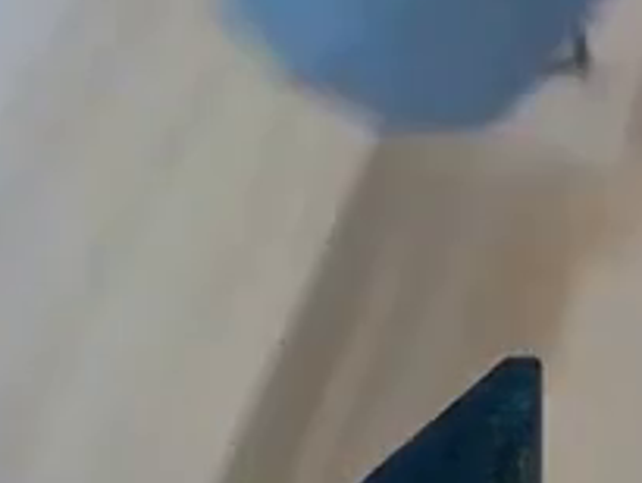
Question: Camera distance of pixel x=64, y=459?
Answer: Approximately 31.7 centimetres

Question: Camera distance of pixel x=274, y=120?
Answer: Approximately 35.1 centimetres

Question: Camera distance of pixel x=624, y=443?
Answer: Approximately 39.7 centimetres

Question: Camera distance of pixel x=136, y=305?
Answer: Approximately 33.5 centimetres

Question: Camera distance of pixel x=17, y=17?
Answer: Approximately 42.5 centimetres

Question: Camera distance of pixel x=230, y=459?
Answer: Approximately 29.7 centimetres

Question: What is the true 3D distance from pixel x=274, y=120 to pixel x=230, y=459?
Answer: Approximately 11.5 centimetres

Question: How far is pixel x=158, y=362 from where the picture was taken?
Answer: Approximately 32.1 centimetres

